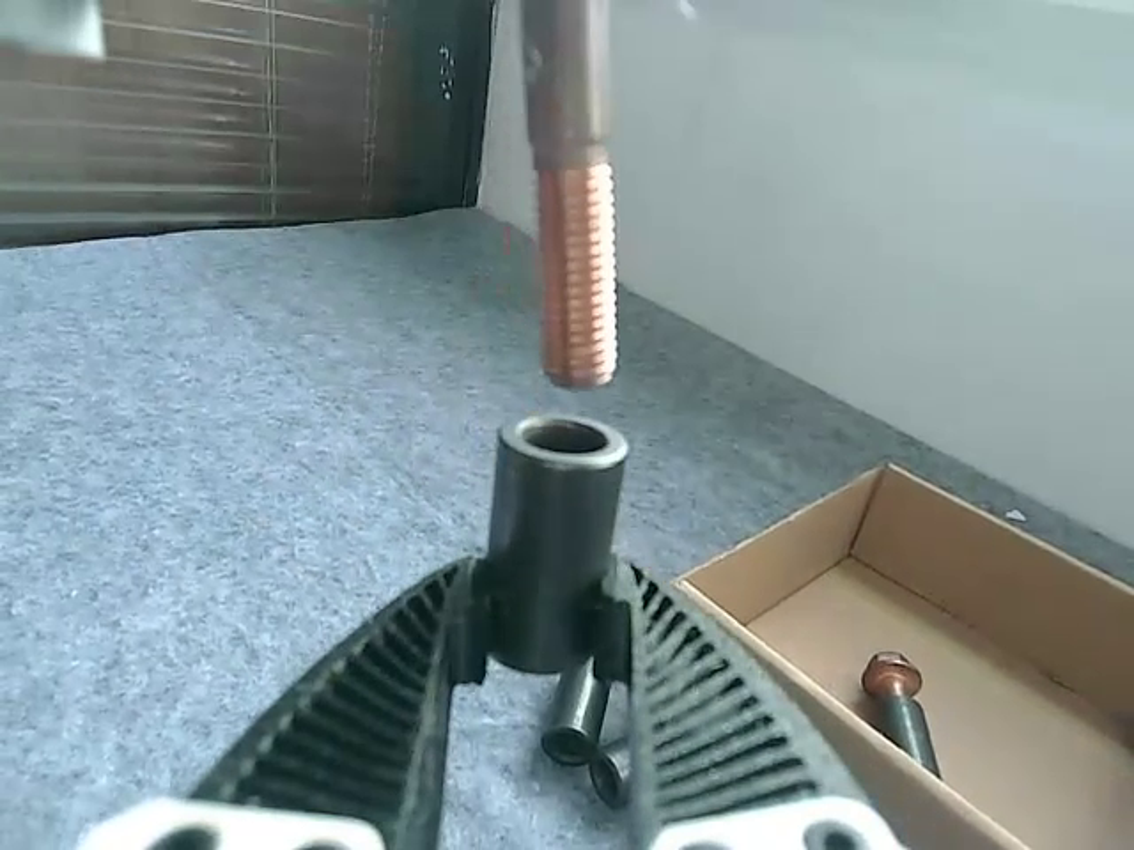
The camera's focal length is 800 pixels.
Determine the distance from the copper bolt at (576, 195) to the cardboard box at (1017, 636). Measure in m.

The copper bolt at (576, 195) and the cardboard box at (1017, 636) are 0.320 m apart.

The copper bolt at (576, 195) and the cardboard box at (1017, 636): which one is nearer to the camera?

For the copper bolt at (576, 195) versus the cardboard box at (1017, 636), closer to the camera is the copper bolt.

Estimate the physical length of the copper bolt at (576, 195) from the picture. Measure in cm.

Tip to tip, the copper bolt at (576, 195) measures about 2.5 cm.

